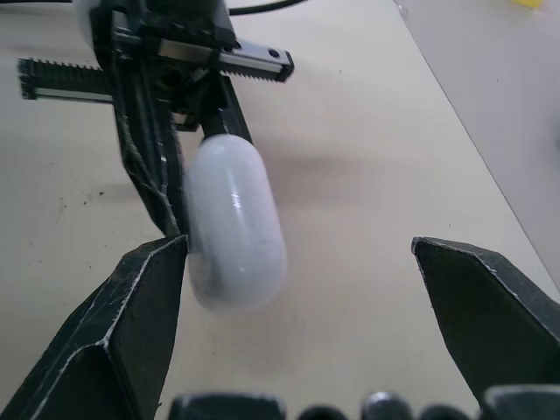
From this photo, how wide is the case seen at (234, 224) in centimetres?
It's about 2.5 centimetres across.

Measure the case seen at (234, 224) for me, longest side. (in centimetres)
4.8 centimetres end to end.

